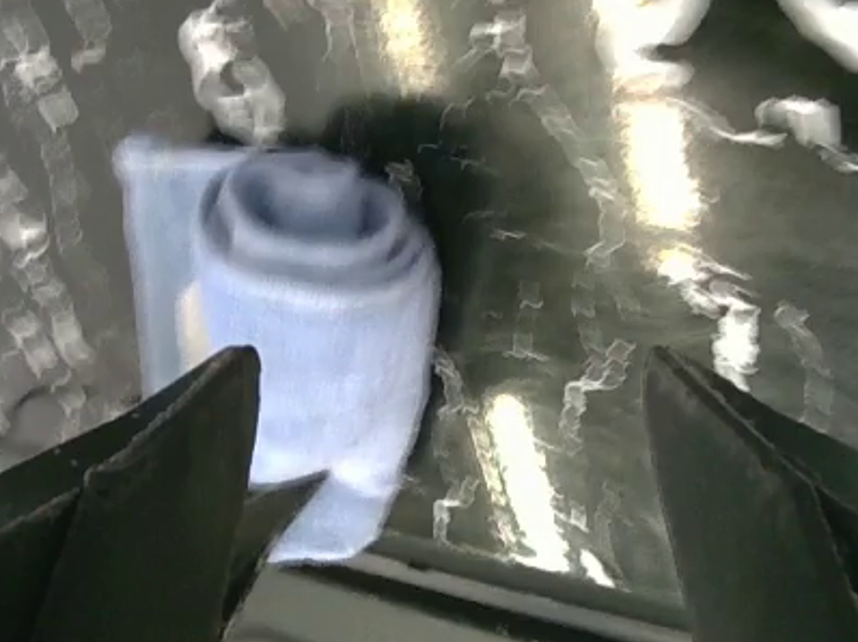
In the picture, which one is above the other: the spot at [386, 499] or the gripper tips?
the gripper tips
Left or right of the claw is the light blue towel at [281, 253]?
left
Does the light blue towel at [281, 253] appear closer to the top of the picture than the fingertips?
yes
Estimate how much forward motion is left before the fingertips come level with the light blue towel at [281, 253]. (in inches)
2.1 in
